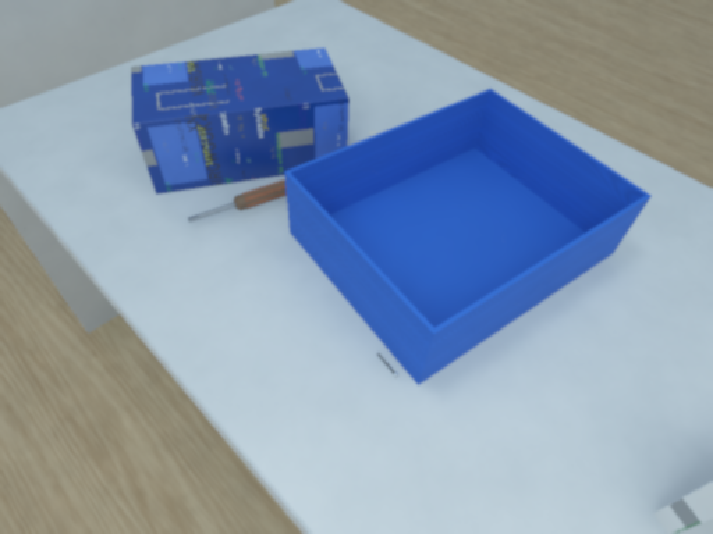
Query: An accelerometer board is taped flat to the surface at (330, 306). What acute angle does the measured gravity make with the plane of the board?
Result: Approximately 90 degrees
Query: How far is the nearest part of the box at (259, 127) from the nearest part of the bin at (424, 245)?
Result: Approximately 5.2 cm
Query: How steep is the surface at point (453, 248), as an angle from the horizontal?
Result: Approximately 0 degrees
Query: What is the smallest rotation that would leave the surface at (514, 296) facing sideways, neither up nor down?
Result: Approximately 0 degrees
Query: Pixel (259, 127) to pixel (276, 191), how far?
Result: Approximately 6.5 cm
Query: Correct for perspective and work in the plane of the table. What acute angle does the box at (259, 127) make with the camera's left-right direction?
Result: Approximately 16 degrees
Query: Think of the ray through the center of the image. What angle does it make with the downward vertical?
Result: Approximately 39 degrees
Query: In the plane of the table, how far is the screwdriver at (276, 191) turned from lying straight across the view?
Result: Approximately 30 degrees
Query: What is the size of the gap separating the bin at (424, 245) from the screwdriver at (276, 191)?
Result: Approximately 4.2 cm
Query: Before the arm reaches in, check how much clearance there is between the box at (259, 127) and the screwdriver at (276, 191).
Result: Approximately 2.0 cm
